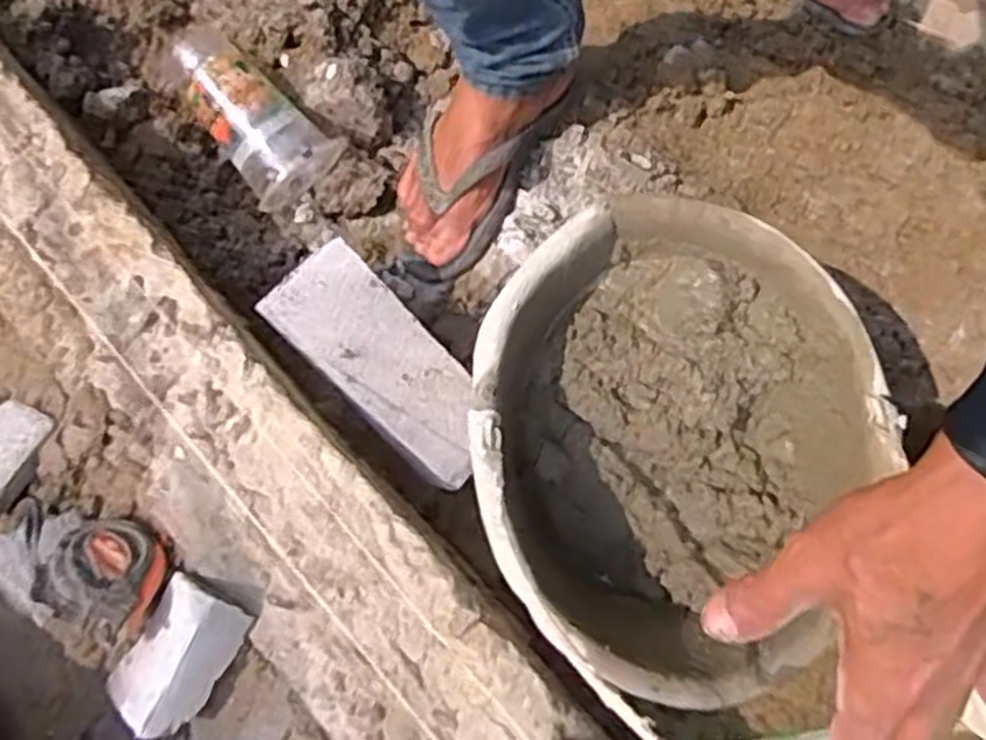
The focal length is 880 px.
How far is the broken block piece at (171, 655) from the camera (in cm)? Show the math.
Edges: (218, 596), (132, 734)
Actual size ≈ 10.0 cm
Size in pixels = sqrt((218 - 132)^2 + (734 - 596)^2) = 163 px
Depth = focal length * actual size / size in pixels = 880 * 10.0 / 163 = 54.0 cm
